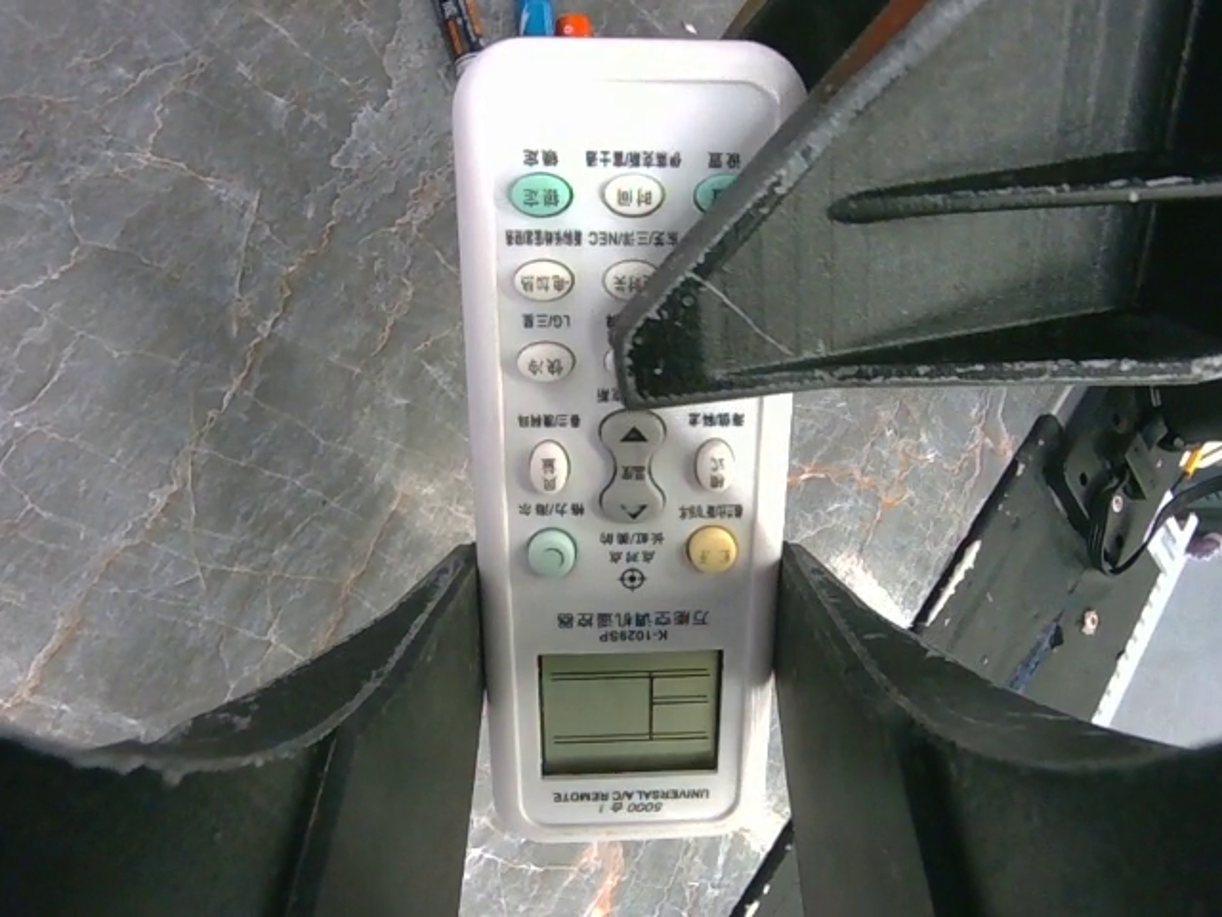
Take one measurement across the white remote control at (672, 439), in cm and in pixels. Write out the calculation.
True span: about 4.6 cm
Edge pixels: (472, 439), (787, 439)
Apparent span = 787 - 472 = 315 px
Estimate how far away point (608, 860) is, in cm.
24.6
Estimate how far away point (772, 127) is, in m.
0.110
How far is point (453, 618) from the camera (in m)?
0.109
